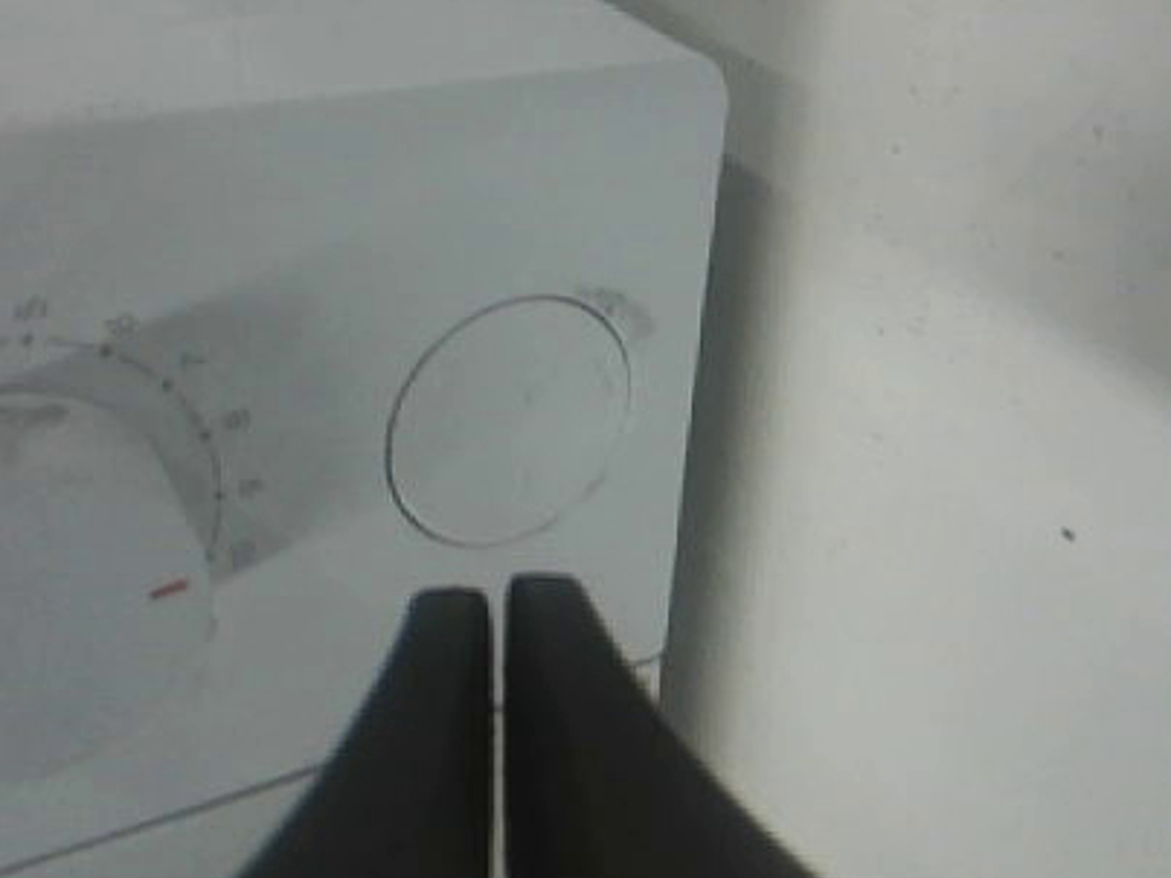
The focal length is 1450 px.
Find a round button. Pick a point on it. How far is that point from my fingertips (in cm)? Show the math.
Where the fingertips would meet: at (468, 689), depth ≈ 12.0 cm
Round button: at (509, 423), depth ≈ 17.6 cm
Forward = object depth - fingertip depth = 17.6 - 12.0 = 5.6 cm
Right of the fingertips ≈ 0.5 cm
Down from the fingertips ≈ -1.8 cm
Total distance = √(forward² + right² + down²) = √(5.6² + 0.5² + (-1.8)²) = 5.9 cm
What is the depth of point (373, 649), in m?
0.18
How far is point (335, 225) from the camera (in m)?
0.16
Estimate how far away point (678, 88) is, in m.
0.17
